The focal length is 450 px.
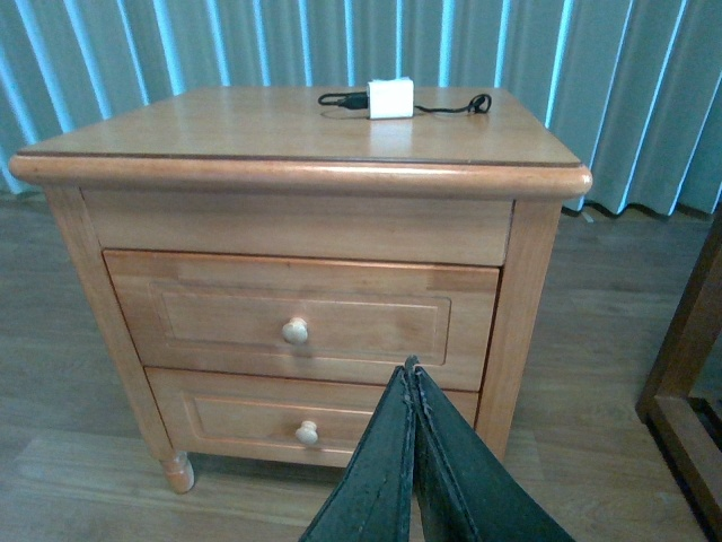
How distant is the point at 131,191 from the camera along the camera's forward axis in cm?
38.7

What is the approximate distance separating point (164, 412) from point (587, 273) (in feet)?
3.418

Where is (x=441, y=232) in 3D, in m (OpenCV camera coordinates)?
(0.066, -0.037, 0.374)

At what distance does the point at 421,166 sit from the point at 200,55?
1.335 meters

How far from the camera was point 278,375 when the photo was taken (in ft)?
1.589

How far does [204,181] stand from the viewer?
362 mm

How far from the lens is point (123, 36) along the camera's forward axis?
1.370m

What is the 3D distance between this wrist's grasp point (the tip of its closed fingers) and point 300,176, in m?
0.276

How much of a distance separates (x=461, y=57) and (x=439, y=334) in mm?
1185

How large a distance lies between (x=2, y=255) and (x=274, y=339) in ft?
4.124

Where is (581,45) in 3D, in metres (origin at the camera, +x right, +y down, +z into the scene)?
(0.638, -0.670, 1.291)

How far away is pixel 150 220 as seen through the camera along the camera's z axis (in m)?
0.402

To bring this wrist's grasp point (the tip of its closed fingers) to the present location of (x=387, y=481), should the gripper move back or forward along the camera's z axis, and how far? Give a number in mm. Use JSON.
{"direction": "back", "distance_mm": 35}

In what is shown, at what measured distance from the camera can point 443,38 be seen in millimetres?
1326

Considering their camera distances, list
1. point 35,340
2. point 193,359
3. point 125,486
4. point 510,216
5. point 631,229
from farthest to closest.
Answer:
point 631,229 > point 35,340 > point 125,486 > point 193,359 > point 510,216

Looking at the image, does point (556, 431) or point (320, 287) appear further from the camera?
point (556, 431)

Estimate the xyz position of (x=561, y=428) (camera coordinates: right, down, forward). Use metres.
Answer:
(0.326, 0.248, 0.730)

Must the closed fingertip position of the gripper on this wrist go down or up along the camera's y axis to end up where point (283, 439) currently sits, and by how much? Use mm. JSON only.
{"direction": "down", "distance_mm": 175}

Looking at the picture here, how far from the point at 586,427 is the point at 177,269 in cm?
67.3

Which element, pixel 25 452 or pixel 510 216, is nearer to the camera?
pixel 510 216

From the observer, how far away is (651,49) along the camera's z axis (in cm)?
125.3

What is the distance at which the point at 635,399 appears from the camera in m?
0.781

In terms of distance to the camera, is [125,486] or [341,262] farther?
[125,486]

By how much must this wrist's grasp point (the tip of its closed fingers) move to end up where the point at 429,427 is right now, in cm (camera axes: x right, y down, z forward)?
(0.4, 0.4, -2.3)

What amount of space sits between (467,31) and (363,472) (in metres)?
1.481

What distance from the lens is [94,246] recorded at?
0.425 metres

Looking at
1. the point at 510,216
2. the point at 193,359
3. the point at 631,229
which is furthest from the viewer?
the point at 631,229
